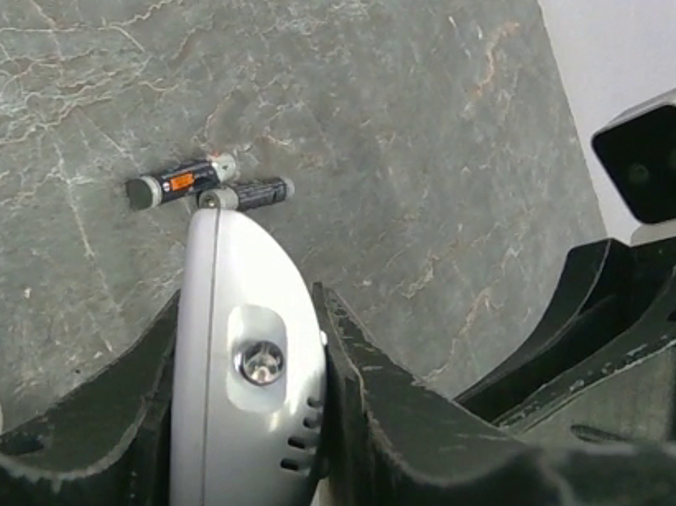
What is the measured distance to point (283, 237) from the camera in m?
0.26

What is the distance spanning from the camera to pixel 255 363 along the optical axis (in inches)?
3.30

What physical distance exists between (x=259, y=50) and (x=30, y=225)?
13.4cm

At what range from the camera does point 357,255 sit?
0.996ft

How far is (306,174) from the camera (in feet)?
0.94

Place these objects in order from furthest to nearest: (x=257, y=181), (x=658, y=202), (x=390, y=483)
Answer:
(x=658, y=202), (x=257, y=181), (x=390, y=483)

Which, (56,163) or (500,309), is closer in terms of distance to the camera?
(56,163)

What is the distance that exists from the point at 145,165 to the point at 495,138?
12.32 inches

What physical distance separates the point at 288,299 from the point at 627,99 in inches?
26.80

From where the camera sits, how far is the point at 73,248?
185 millimetres

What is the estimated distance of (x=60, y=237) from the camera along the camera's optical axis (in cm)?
18.3

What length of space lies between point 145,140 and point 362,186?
0.415 feet

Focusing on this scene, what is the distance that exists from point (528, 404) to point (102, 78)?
0.493 feet

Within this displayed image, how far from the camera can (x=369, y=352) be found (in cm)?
11.1

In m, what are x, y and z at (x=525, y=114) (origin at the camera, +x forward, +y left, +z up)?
(0.544, -0.139, 0.105)

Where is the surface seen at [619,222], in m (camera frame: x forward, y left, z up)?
(0.691, -0.261, 0.030)

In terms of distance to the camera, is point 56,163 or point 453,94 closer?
point 56,163

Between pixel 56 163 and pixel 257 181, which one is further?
pixel 257 181

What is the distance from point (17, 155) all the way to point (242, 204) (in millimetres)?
79

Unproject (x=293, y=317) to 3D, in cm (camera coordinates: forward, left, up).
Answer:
(8.8, 0.6, -0.8)

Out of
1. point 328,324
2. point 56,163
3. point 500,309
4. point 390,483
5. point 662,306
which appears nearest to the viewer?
point 390,483

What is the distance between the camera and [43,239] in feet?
0.58

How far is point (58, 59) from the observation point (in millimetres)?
193
